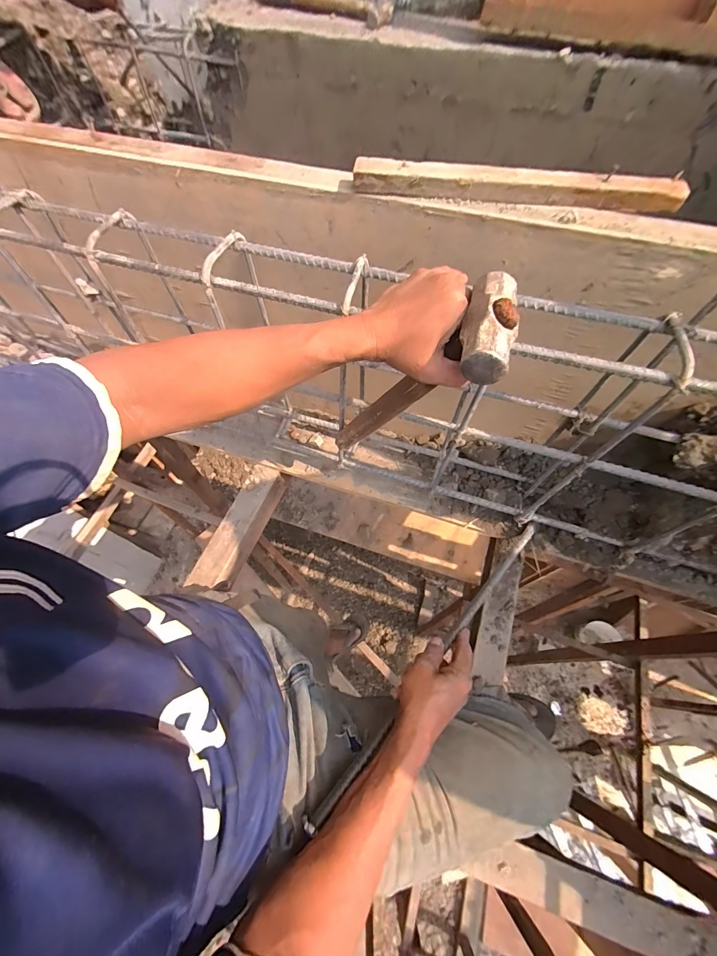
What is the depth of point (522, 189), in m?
0.383
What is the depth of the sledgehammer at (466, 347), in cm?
42.2
